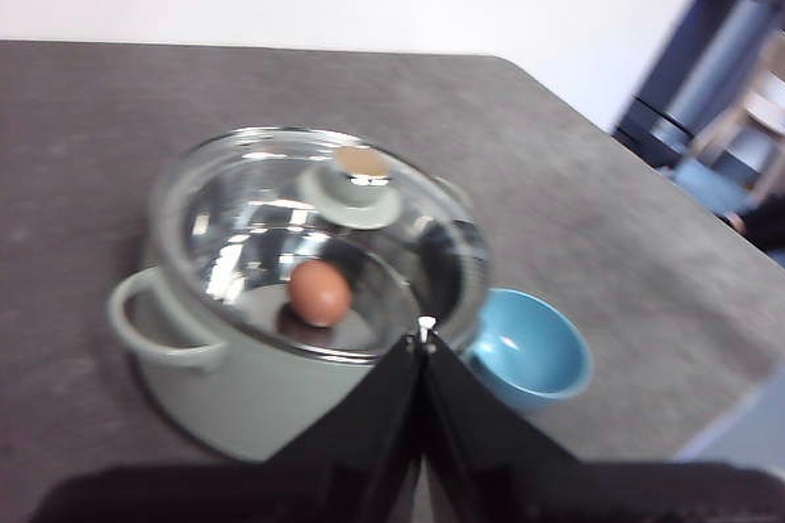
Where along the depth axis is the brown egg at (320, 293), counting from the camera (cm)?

44.4

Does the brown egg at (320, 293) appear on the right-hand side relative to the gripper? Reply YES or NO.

NO.

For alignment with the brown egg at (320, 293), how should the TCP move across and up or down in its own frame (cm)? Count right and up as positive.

(-7.4, -12.9)

